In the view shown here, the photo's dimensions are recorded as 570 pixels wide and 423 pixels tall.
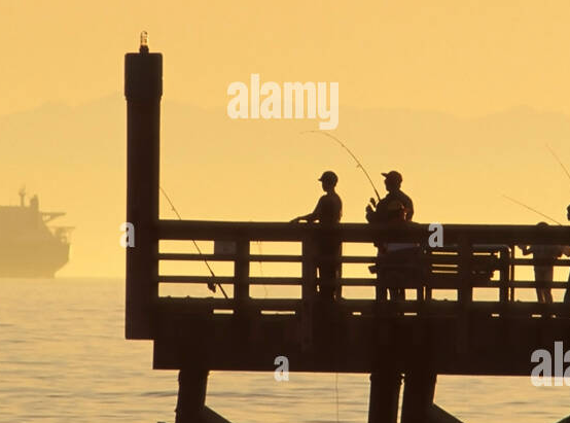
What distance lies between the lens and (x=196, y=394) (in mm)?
22468

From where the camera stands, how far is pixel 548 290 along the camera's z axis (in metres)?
20.7

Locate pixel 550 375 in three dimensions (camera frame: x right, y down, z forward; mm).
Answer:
(2635, 1620, 19361)

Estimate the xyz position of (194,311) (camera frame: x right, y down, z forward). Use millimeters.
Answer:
(-951, 1054, 20621)

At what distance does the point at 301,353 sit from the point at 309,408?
43.1m

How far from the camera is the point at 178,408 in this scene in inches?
917

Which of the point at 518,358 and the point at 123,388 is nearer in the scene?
the point at 518,358

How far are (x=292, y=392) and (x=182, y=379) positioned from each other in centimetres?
5142

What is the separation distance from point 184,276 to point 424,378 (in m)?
3.03

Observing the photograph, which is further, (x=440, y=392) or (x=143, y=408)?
(x=440, y=392)

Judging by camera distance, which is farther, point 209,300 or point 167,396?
point 167,396

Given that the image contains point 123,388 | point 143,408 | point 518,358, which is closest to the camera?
point 518,358

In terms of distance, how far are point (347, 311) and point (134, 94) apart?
322 cm

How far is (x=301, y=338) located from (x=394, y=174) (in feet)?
6.91

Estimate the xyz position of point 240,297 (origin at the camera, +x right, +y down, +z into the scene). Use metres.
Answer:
(-0.47, 0.90, 20.43)

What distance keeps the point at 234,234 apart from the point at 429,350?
2.36 meters

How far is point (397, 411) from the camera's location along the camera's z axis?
2224 centimetres

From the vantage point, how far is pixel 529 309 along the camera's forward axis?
19.7 meters

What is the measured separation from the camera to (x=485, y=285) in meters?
19.9

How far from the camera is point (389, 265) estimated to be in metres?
20.1

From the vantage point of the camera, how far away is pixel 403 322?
66.3 feet

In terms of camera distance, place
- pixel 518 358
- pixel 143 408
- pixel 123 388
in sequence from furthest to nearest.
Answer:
pixel 123 388
pixel 143 408
pixel 518 358

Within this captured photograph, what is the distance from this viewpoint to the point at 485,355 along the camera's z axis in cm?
1998
